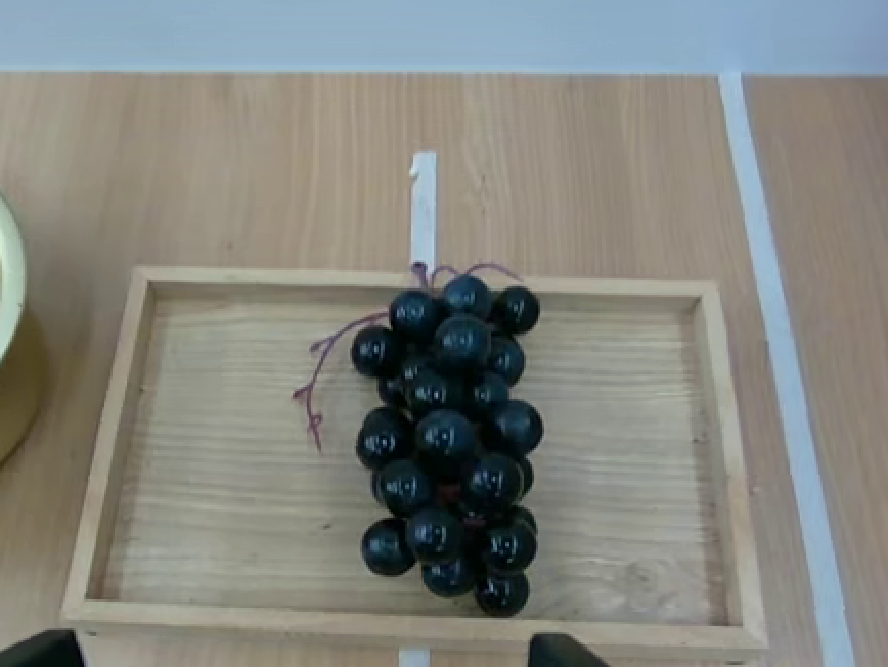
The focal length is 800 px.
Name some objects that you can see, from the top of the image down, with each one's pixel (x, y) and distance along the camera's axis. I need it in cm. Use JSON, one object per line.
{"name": "black grape bunch", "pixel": [449, 445], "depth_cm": 27.8}
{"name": "wooden tray", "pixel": [211, 506], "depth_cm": 32.9}

